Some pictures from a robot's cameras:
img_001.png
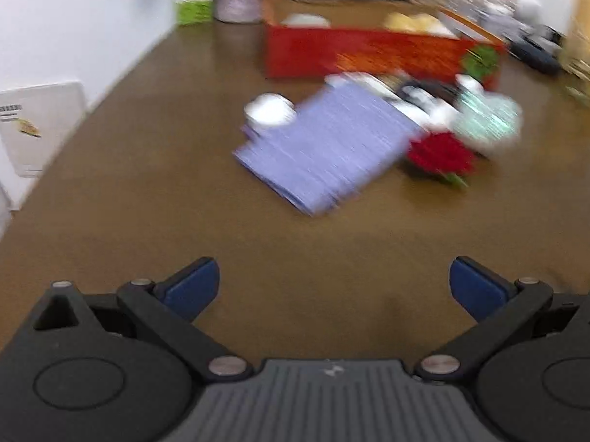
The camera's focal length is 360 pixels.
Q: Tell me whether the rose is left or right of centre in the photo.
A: right
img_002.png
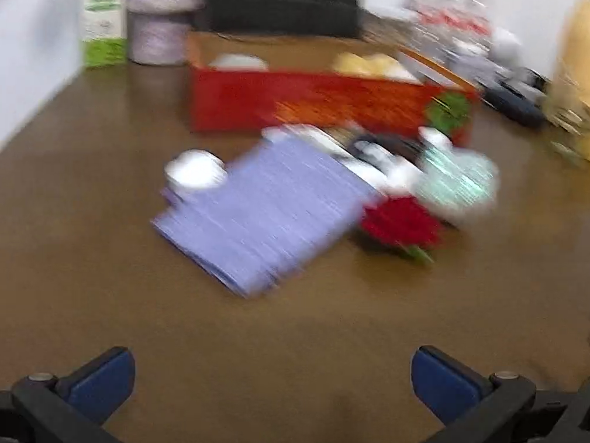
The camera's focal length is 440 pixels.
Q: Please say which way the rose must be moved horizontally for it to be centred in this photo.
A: left
